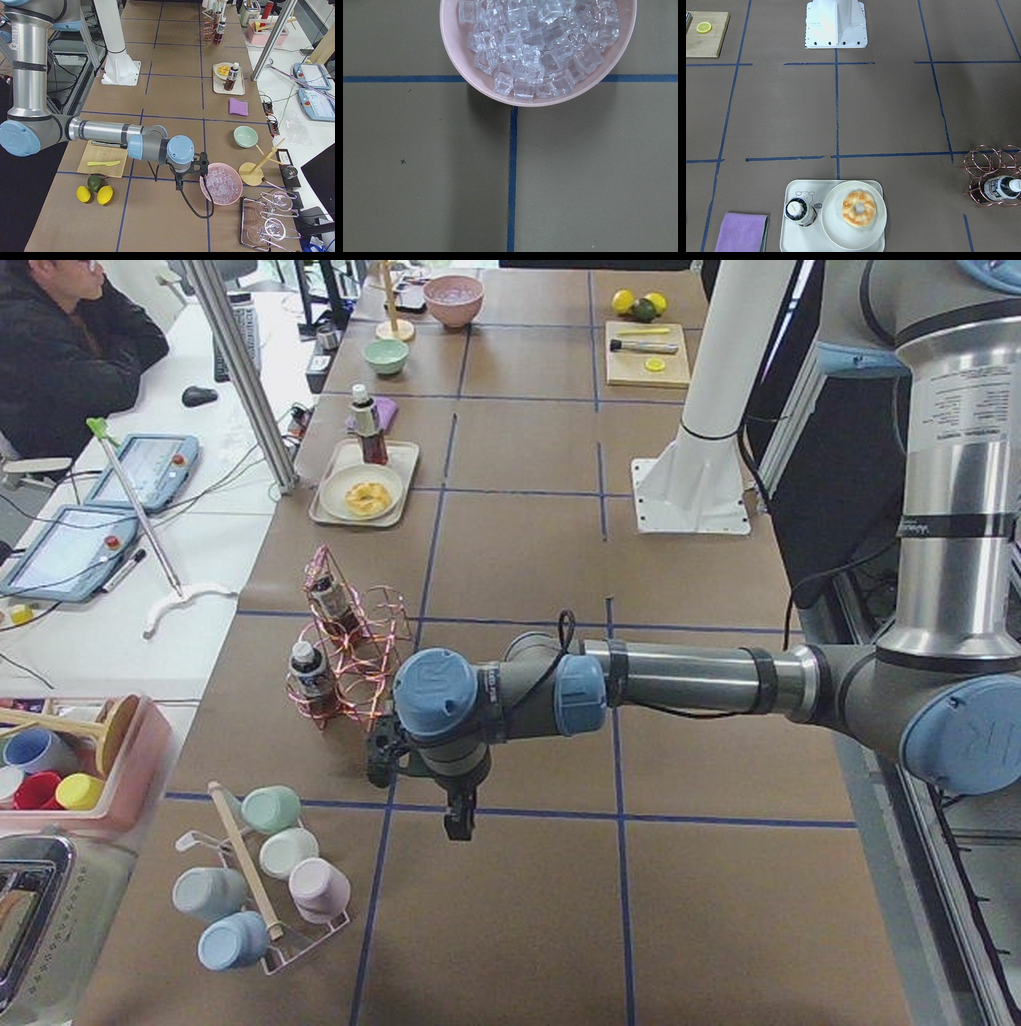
the spot at pixel (349, 112) minus the spot at pixel (653, 69) depth	2 in
est. distance the spot at pixel (444, 199) to the ice bowl at (452, 48)	9 in
distance camera to the ice bowl at (452, 48)	11 in
